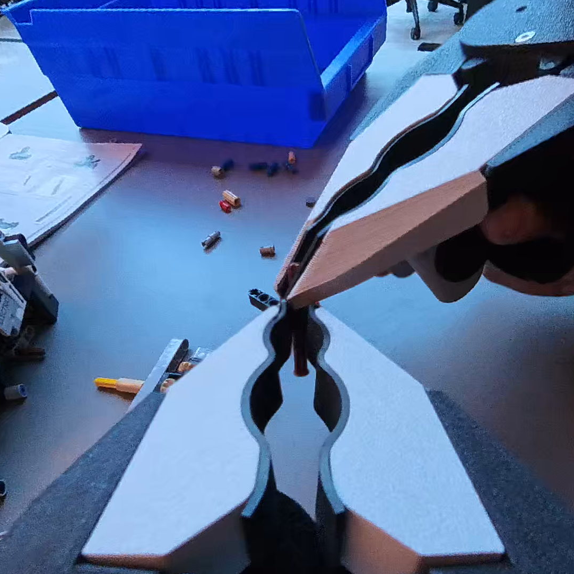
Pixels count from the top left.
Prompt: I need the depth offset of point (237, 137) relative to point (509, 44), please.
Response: 11 in

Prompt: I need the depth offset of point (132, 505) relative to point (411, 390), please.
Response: -1 in

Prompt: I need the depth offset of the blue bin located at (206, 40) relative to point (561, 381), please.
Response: 7 in

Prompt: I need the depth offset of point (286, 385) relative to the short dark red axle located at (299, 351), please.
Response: 4 in

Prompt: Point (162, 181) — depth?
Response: 15 in

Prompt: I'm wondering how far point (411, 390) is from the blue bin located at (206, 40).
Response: 14 in

